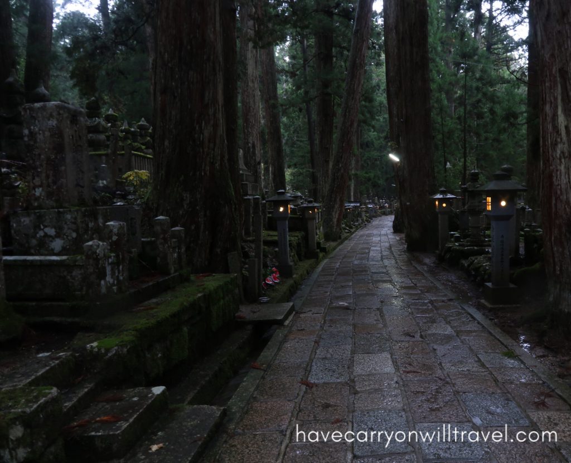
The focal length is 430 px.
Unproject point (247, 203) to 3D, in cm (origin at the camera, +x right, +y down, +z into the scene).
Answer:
(-82, -60, 923)

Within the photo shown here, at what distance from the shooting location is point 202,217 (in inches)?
234

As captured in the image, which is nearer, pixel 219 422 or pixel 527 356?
pixel 219 422

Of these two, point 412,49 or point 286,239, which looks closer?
point 286,239

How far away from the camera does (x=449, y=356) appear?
4.08 metres

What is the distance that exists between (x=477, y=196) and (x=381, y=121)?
35818mm

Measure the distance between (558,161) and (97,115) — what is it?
38.1 feet

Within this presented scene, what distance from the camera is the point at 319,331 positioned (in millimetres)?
5145

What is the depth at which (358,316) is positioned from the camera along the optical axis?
228 inches

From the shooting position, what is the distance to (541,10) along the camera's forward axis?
444cm

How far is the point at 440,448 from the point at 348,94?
1435 centimetres

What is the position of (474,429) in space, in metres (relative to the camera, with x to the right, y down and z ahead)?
(1.20, 1.26, 2.70)

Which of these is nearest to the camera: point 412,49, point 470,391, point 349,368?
point 470,391

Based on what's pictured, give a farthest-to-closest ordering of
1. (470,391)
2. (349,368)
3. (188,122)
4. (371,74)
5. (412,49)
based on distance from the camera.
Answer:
(371,74), (412,49), (188,122), (349,368), (470,391)

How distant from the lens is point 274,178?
65.4 ft

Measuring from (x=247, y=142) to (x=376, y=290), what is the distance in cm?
947

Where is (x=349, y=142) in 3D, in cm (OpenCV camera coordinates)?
(236, -325, 1561)

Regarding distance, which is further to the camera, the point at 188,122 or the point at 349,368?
the point at 188,122

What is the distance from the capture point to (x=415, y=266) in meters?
10.3

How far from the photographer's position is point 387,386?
340 cm

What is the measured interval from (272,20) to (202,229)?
614 centimetres

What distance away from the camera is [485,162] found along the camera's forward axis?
24.9 meters

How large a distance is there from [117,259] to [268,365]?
1.69 meters
